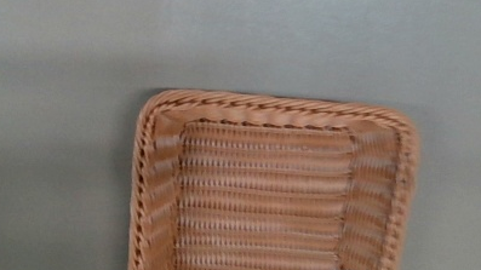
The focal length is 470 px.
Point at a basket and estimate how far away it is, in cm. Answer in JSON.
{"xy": [263, 194], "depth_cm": 47.0}
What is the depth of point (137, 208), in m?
0.415
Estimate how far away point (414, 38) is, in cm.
44.7
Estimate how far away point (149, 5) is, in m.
0.437
